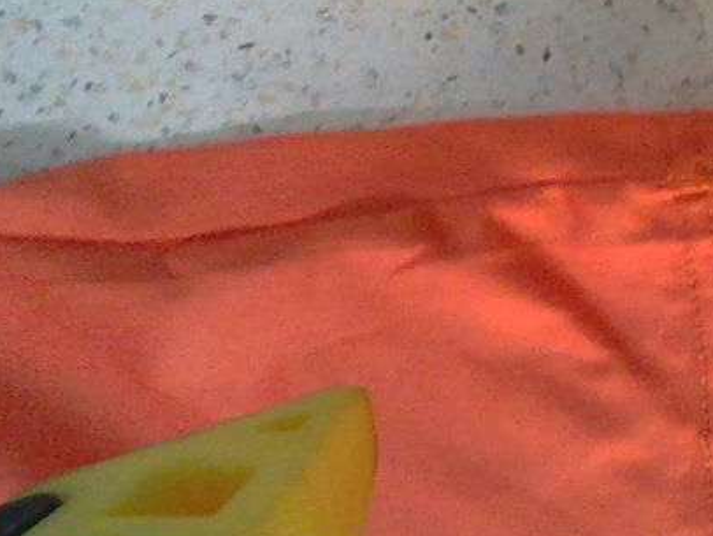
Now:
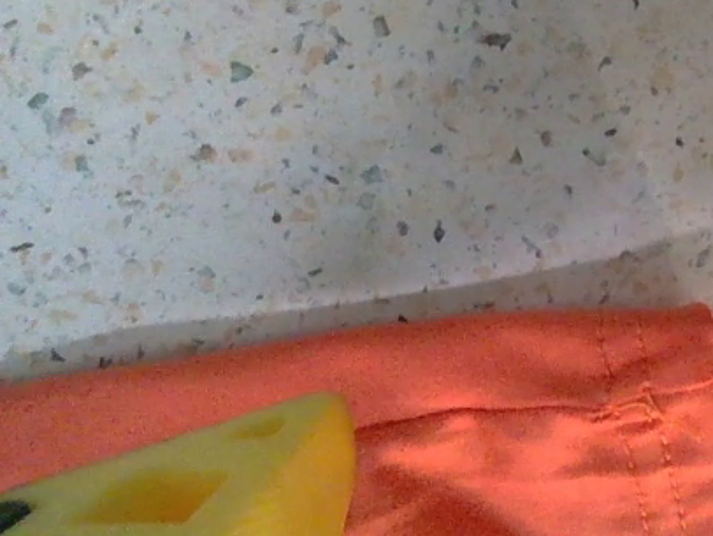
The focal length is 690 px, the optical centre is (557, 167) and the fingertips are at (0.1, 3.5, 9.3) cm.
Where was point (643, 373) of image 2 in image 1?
[696, 151]
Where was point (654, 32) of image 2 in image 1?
out of view
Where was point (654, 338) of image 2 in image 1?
[706, 125]
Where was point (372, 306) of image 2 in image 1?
[491, 107]
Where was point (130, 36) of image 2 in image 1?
out of view
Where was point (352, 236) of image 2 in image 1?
[481, 53]
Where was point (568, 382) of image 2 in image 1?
[637, 158]
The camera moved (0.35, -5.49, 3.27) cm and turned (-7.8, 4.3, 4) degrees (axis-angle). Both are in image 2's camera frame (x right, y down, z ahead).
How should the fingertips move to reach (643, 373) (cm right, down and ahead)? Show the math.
Same point in image 1: (696, 151)
Lens distortion: small
Without the rotation = (696, 151) rotated by (7.8, -4.3, -4) degrees = (640, 49)
Disparity in y = 49 − 373 = -324 px
Pixels from centre = 49 − 167 = -118 px
Depth = (focal length × move down − pixels from centre × move ahead) / disparity = (690 × (-5.49) − (-118) × 3.27) / (-324) = (-3788.1 − (-385.86)) / (-324) = -3402.24 / (-324) = 10.5 cm
Right of the camera = (x − centre x) × depth / focal length = (643 − 557) × 10.5 / 690 = 1.3 cm
Down from the camera = (y − centre y) × depth / focal length = (373 − 167) × 10.5 / 690 = 3.1 cm
Offset = (right, down, depth) − fingertips = (1.3, 3.1, 10.5) − (0.1, 3.5, 9.3) = (1.2, -0.4, 1.2) cm
If I closed now, would that point be between the fingertips? maybe
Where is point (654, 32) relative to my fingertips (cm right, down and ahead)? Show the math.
Same point in image 1: out of view, so can't triangulate
Estimated depth ≈ 11.1 cm
Right of the camera = (x − centre x) × depth / focal length = (654 − 557) × 11.1 / 690 = 1.6 cm
Down from the camera = (y − centre y) × depth / focal length = (32 − 167) × 11.1 / 690 = -2.2 cm
Offset = (right, down, depth) − fingertips = (1.6, -2.2, 11.1) − (0.1, 3.5, 9.3) = (1.5, -5.7, 1.8) cm
If I closed now, would that point be between the fingertips? no
